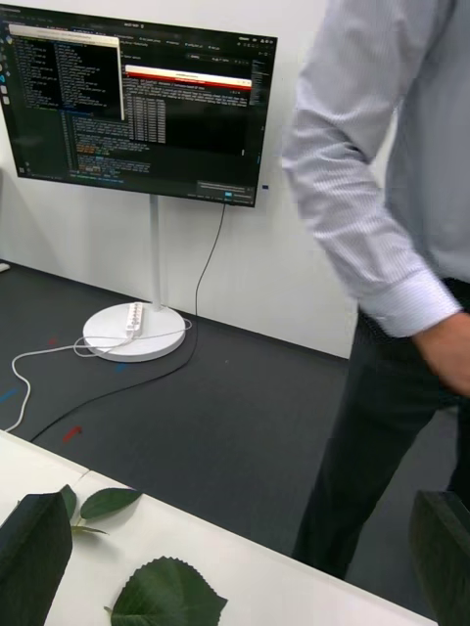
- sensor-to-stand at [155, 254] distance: 6.8 feet.
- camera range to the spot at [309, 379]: 6.2 feet.
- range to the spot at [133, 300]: 7.8 feet.
